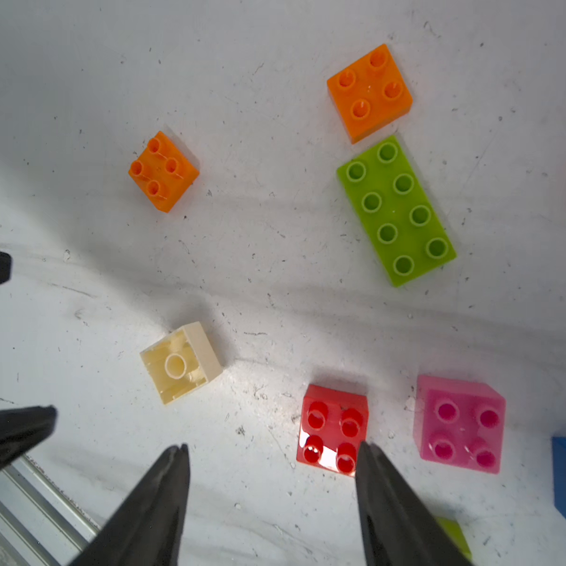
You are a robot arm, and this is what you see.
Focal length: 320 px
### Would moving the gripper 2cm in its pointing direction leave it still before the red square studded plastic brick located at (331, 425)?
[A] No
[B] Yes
B

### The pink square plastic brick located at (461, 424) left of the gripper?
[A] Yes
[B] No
B

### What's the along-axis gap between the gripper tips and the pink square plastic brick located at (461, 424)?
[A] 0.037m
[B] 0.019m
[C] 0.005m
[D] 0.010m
A

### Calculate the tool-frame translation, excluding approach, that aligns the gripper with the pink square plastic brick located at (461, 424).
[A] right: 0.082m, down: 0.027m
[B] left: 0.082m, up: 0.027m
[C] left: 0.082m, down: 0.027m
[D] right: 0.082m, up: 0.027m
A

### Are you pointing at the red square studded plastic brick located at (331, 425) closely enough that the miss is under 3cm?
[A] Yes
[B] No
B

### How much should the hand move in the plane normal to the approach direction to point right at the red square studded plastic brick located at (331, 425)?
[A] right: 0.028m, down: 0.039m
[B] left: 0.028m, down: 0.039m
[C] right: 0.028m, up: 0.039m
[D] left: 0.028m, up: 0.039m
A

